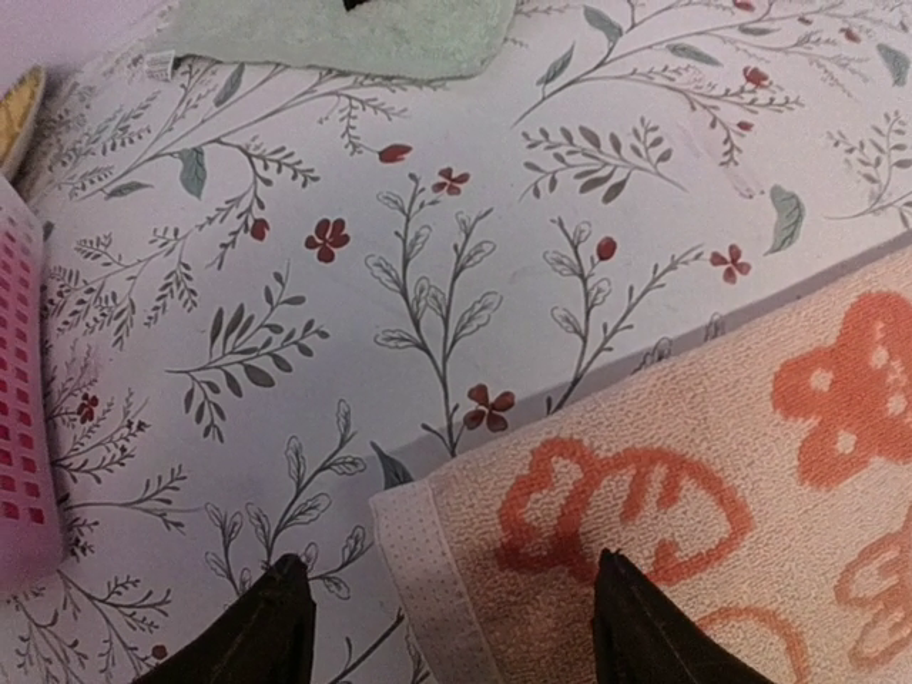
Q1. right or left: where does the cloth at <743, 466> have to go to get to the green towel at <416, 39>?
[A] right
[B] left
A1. [B] left

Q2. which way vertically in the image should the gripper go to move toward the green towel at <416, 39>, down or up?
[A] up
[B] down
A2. [A] up

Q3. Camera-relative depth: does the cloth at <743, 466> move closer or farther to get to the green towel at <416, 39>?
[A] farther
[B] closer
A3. [A] farther

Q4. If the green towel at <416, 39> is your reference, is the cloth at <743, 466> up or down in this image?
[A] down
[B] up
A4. [A] down

